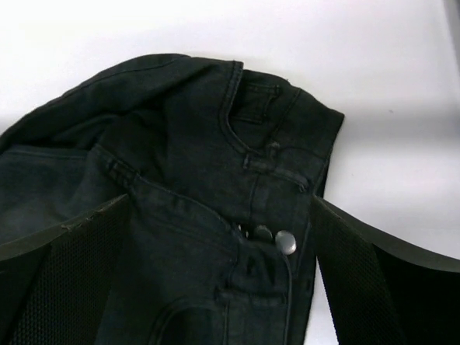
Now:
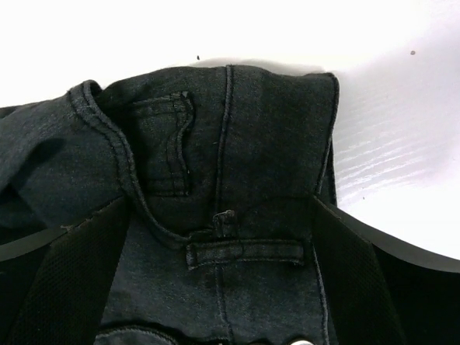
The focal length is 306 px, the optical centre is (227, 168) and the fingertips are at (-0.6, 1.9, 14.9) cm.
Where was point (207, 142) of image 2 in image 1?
[280, 107]
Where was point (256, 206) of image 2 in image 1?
[292, 148]
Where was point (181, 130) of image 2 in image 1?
[271, 97]
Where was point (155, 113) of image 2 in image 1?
[257, 91]
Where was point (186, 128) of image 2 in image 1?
[274, 97]
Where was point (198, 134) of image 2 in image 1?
[279, 101]
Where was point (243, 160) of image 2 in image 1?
[294, 124]
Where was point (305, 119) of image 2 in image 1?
[327, 122]
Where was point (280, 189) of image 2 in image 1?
[307, 147]
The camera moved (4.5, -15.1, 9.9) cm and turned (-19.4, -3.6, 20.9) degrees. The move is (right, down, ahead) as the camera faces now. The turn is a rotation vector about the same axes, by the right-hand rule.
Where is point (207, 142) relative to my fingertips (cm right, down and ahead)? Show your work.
Match in image 1: (280, 107)
Lens distortion: small
Without the rotation = (280, 107) rotated by (19.4, 3.6, -20.9) degrees = (259, -35)
Shift in y = -35 − 142 = -177 px
Pixels from centre = -35 − 168 = -203 px
Depth = (focal length × move down − pixels from centre × move ahead) / shift = (306 × (-15.1) − (-203) × 9.9) / (-177) = (-4620.6 − (-2009.7)) / (-177) = -2610.9 / (-177) = 14.8 cm
Right of the camera = (x − centre x) × depth / focal length = (207 − 227) × 14.8 / 306 = -1.0 cm
Down from the camera = (y − centre y) × depth / focal length = (142 − 168) × 14.8 / 306 = -1.3 cm
From the fingertips = (right, down, depth) − fingertips = (-1.0, -1.3, 14.8) − (-0.6, 1.9, 14.9) = (-0.4, -3.2, -0.1) cm
Between the fingers? no
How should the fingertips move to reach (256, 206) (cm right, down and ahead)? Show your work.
Match in image 1: (292, 148)
Lens distortion: small
Without the rotation = (292, 148) rotated by (19.4, 3.6, -20.9) degrees = (287, 9)
Shift in y = 9 − 206 = -197 px
Pixels from centre = 9 − 168 = -159 px
Depth = (focal length × move down − pixels from centre × move ahead) / shift = (306 × (-15.1) − (-159) × 9.9) / (-197) = (-4620.6 − (-1574.1)) / (-197) = -3046.5 / (-197) = 15.5 cm
Right of the camera = (x − centre x) × depth / focal length = (256 − 227) × 15.5 / 306 = 1.5 cm
Down from the camera = (y − centre y) × depth / focal length = (206 − 168) × 15.5 / 306 = 1.9 cm
From the fingertips = (right, down, depth) − fingertips = (1.5, 1.9, 15.5) − (-0.6, 1.9, 14.9) = (2.1, 0.0, 0.6) cm
Between the fingers? maybe
